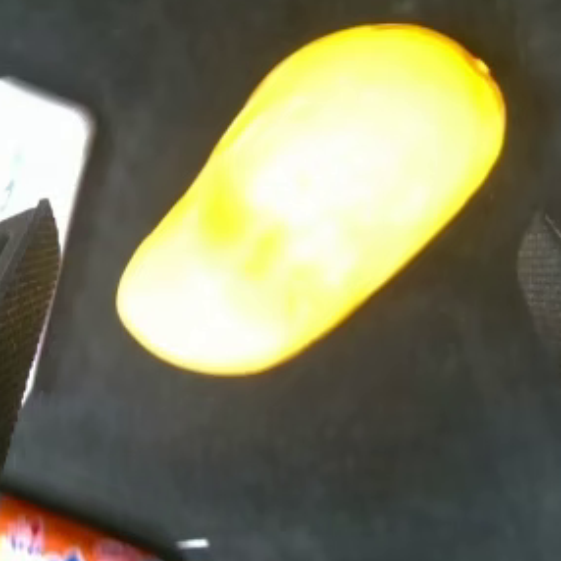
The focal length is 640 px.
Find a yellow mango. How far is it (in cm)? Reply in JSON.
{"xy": [305, 197], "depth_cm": 14.8}
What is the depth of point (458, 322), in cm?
20.6
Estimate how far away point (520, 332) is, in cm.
20.3
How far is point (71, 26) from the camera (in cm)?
18.4
